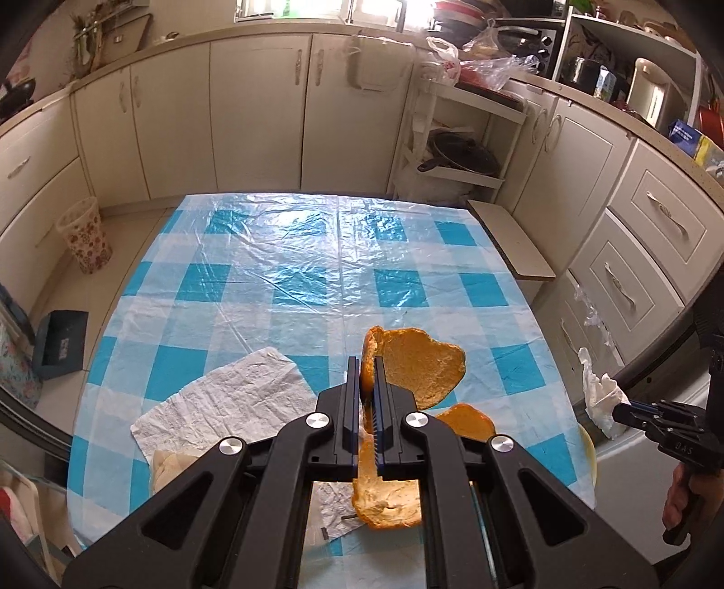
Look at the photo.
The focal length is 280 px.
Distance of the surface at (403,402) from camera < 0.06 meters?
no
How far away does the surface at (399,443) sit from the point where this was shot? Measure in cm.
7
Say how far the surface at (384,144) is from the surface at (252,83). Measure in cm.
57
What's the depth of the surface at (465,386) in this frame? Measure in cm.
24
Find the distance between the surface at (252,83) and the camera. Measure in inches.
29
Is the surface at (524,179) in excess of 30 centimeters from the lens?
yes
